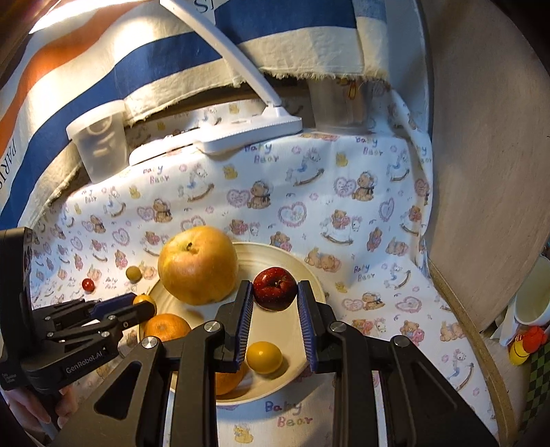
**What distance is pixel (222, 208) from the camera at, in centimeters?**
25.9 centimeters.

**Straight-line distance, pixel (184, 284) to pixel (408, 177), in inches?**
12.0 inches.

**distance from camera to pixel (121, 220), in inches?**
9.9 inches.

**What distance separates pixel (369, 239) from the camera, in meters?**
0.257 meters.

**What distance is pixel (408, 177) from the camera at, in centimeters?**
24.6 centimeters.

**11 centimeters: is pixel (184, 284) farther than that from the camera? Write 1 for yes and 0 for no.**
1

